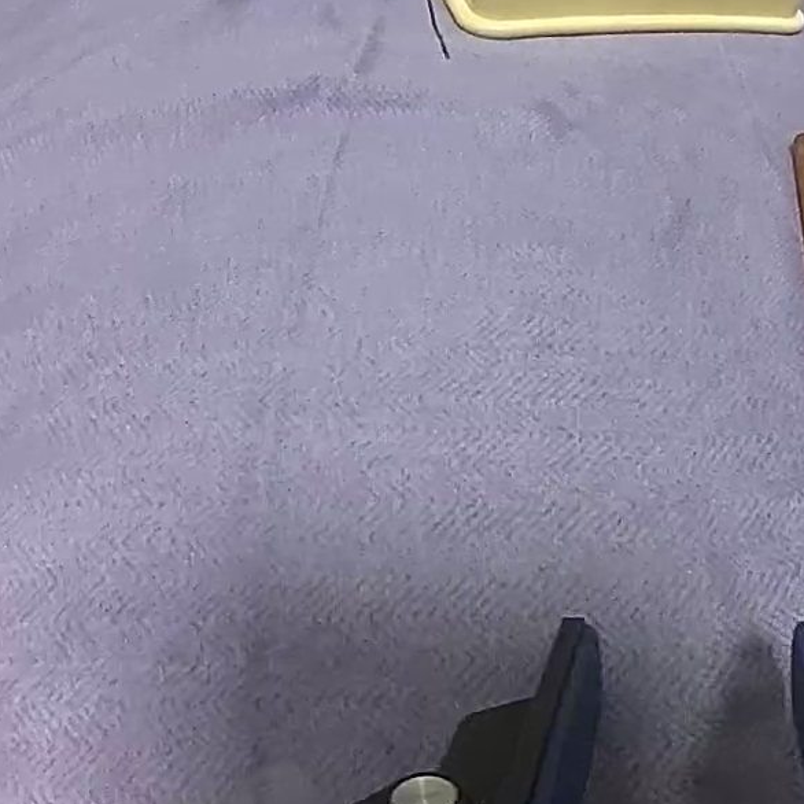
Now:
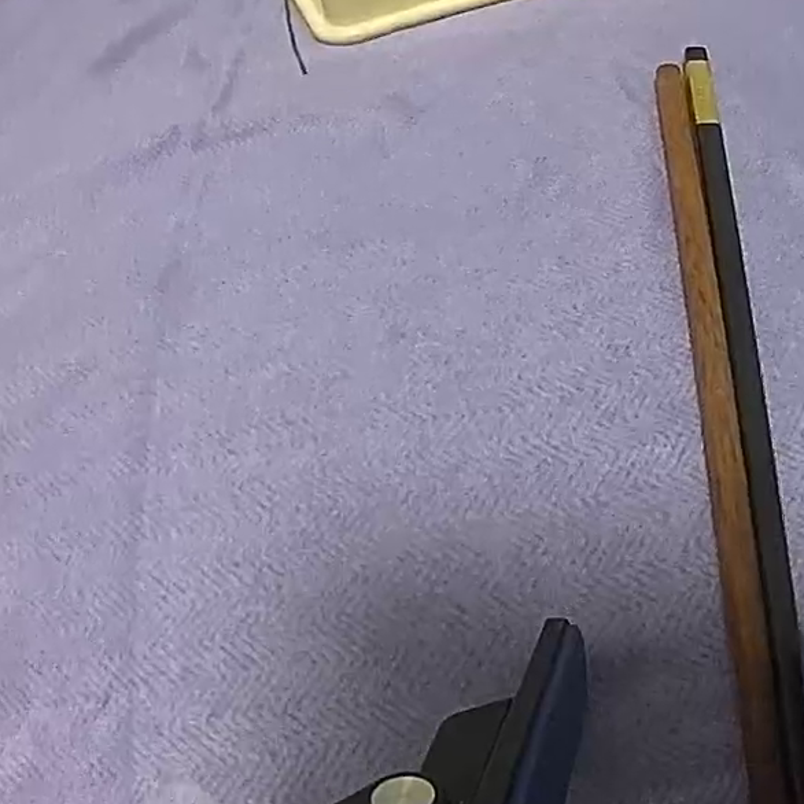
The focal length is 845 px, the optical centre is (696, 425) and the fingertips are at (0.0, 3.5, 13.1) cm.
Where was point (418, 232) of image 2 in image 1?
[568, 246]
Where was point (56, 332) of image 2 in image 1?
[168, 262]
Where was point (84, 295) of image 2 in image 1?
[204, 231]
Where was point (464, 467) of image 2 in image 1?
[608, 489]
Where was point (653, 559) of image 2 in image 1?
[785, 607]
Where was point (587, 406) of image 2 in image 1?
[728, 452]
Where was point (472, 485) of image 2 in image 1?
[616, 508]
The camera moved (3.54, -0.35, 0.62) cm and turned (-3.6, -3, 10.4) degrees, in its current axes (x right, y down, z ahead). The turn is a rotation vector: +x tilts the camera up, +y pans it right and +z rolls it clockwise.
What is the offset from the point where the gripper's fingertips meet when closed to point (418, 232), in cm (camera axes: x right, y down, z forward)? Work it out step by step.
Same point in image 1: (568, 246)
Lens distortion: too large to triangulate
Estimated depth ≈ 18.1 cm
Right of the camera ≈ -6.3 cm
Down from the camera ≈ -4.4 cm
From the fingertips = (right, down, depth) − fingertips = (-6.3, -4.4, 18.1) − (0.0, 3.5, 13.1) = (-6.3, -7.9, 5.0) cm
Would closing now pinch that exact spot? no
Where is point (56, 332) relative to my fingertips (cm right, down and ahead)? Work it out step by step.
Same point in image 1: (168, 262)
Lens distortion: too large to triangulate
Estimated depth ≈ 15.4 cm
Right of the camera ≈ -14.9 cm
Down from the camera ≈ -2.2 cm
From the fingertips = (right, down, depth) − fingertips = (-14.9, -2.2, 15.4) − (0.0, 3.5, 13.1) = (-14.9, -5.7, 2.3) cm
Would closing now pinch that exact spot? no
